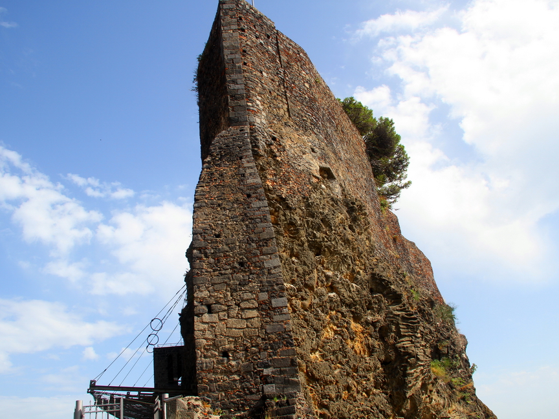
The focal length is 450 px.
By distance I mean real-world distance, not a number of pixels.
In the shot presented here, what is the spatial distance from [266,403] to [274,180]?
4.10 metres

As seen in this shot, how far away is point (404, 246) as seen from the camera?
16555 millimetres

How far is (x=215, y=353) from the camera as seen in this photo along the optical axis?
6.33m

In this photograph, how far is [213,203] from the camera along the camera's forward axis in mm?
7555

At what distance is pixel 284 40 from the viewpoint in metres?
11.6

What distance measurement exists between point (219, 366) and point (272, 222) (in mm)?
2805

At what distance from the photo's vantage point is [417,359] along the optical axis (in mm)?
8582

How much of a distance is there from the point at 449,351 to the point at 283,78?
788cm

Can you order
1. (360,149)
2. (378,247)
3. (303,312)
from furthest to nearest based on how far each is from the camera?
(360,149) > (378,247) > (303,312)

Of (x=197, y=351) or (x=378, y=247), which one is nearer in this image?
(x=197, y=351)

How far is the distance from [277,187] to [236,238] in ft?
5.64

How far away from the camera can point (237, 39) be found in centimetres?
1022

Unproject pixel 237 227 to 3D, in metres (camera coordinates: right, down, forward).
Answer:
(-0.69, 0.30, 7.35)

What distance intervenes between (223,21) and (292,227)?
17.5 ft

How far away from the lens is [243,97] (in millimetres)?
9340

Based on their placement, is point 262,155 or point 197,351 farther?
point 262,155

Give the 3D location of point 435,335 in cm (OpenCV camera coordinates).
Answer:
(375, 305, 1078)

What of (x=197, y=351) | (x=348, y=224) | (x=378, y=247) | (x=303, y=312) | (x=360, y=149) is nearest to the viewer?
(x=197, y=351)

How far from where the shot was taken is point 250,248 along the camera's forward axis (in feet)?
23.4

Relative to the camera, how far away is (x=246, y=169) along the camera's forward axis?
8012mm

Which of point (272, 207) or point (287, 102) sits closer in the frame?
point (272, 207)

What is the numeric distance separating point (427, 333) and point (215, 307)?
5.44 meters

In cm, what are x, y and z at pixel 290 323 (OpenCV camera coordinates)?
(16, 166, 653)
